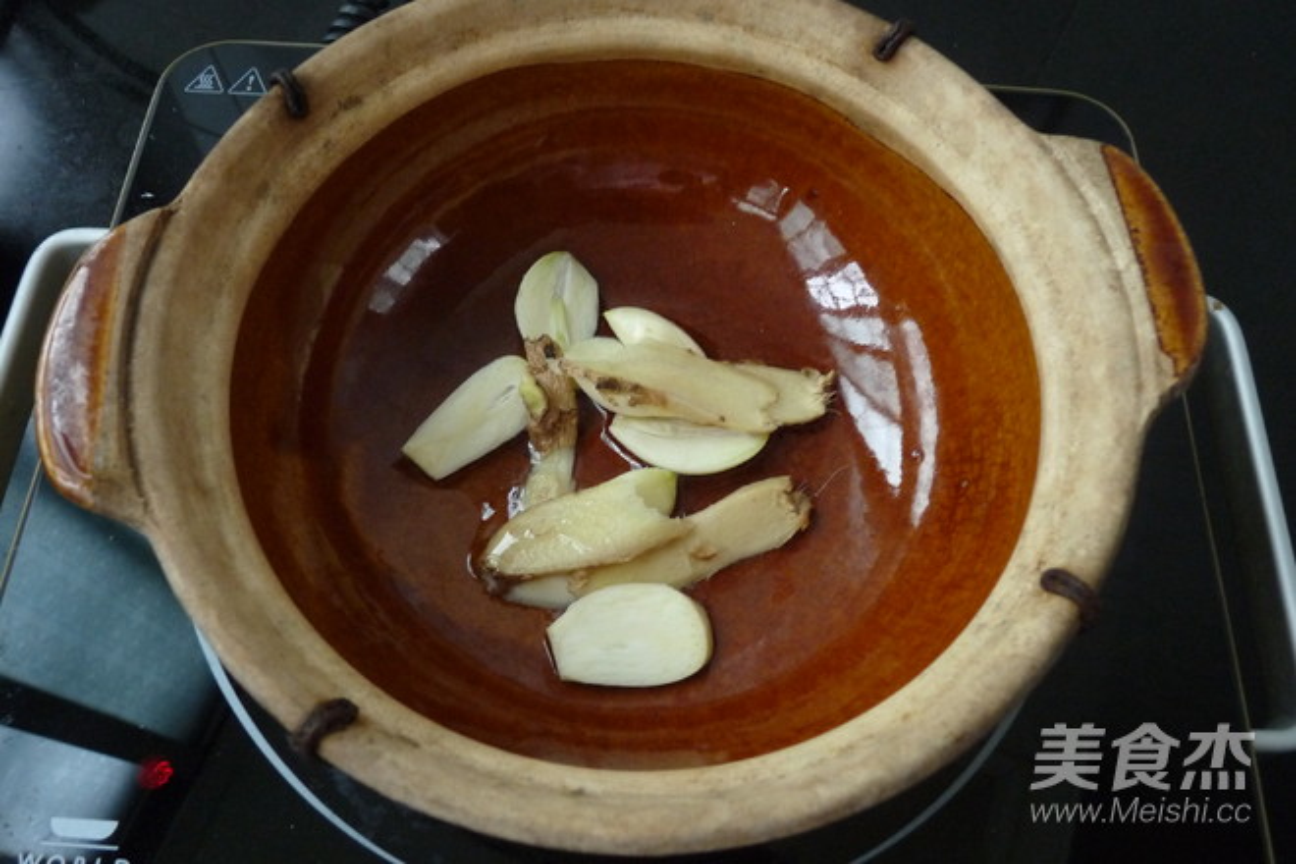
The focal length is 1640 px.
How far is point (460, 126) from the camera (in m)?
0.41
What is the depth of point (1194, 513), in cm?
46.8
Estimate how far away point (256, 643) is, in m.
0.35
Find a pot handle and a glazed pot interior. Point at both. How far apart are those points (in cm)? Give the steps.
Pot handle: at (95, 374), depth ≈ 35.1 cm
Glazed pot interior: at (702, 262), depth ≈ 44.6 cm
Difference in the image plane ≈ 13.7 cm
Depth difference = 44.6 - 35.1 = 9.5 cm
Distance = sqrt(difference in the image plane^2 + depth difference^2) = sqrt(13.7^2 + 9.5^2) = 16.7 cm
